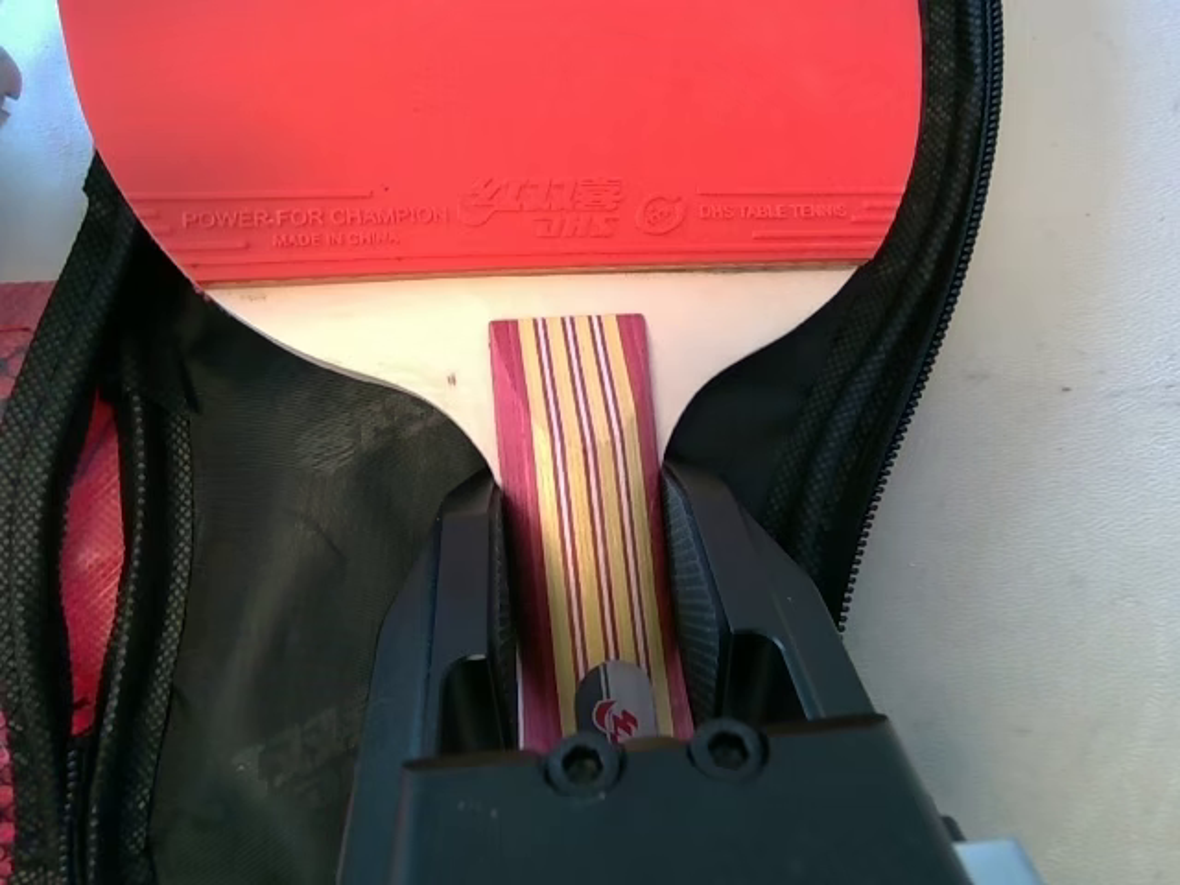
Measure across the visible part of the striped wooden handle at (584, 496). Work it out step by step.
True span ≈ 5.5 cm
Opposite edges: (567, 317), (601, 662)
Span in pixels = √((601 - 567)² + (662 - 317)²) = 347 px
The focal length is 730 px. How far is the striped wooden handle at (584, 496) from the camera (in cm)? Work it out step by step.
Depth = focal length × true span / span in pixels = 730 × 5.5 / 347 = 11.6 cm
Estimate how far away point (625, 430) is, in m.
0.112
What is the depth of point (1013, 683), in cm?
12.8
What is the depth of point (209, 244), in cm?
10.9
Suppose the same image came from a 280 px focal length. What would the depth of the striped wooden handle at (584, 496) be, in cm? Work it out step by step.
Depth = focal length × true span / span in pixels = 280 × 5.5 / 347 = 4.4 cm
